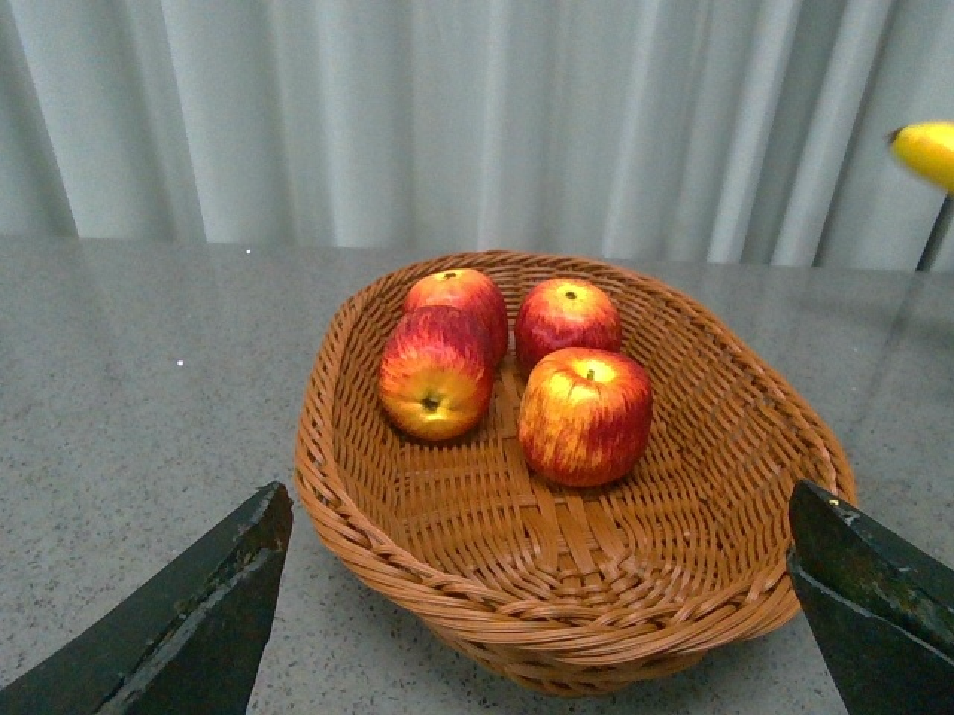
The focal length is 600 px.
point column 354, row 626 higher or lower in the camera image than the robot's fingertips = Lower
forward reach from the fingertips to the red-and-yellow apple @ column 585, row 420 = 15cm
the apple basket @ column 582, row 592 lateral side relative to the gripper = Right
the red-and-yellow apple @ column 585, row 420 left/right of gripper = Right
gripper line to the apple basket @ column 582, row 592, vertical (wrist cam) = Down: 14cm
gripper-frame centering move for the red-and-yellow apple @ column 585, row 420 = Right: 4cm, down: 9cm
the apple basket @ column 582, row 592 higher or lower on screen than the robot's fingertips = Lower
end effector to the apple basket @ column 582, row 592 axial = 9cm
